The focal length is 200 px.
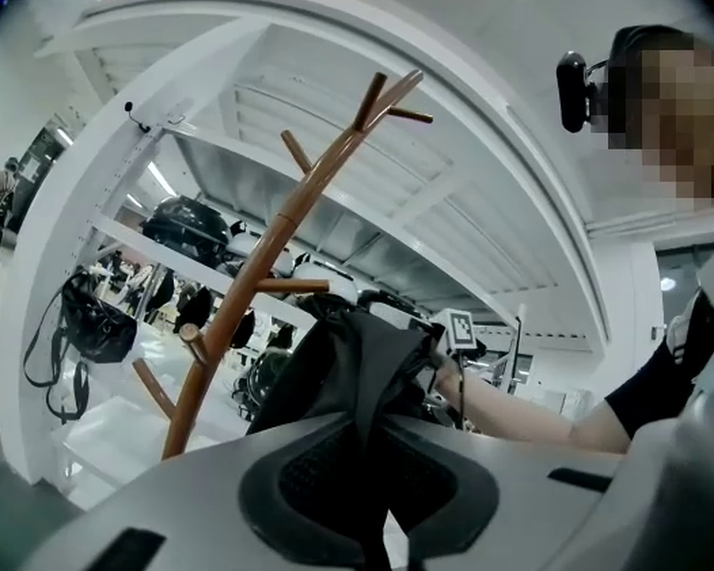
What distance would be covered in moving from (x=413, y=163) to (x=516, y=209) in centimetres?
90.2

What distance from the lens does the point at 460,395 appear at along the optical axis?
26.6 cm

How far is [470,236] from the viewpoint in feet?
6.767

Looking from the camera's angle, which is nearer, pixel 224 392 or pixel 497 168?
pixel 224 392

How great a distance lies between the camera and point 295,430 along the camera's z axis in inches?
3.04

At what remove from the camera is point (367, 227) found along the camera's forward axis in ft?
2.599

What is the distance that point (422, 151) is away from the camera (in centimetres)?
145.2

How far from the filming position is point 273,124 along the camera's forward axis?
1.628 meters

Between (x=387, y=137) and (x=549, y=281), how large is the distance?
7.773 feet

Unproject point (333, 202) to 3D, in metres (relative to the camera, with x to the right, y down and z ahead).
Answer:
(-0.084, -0.298, 0.718)

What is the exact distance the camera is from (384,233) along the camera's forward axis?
78.6 cm

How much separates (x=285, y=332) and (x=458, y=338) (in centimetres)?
106.0

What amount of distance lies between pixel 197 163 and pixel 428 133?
4.269 ft

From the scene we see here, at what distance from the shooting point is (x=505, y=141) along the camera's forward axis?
3.562 feet

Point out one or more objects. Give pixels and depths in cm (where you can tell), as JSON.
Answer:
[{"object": "coat rack", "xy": [227, 318], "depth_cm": 21.4}, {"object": "backpack", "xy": [350, 366]}]

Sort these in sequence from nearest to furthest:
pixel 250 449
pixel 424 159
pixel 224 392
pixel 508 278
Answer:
pixel 250 449
pixel 224 392
pixel 424 159
pixel 508 278

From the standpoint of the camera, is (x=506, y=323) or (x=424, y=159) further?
(x=424, y=159)

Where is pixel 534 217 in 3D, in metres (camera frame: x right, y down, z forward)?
(1.398, -0.576, 1.321)
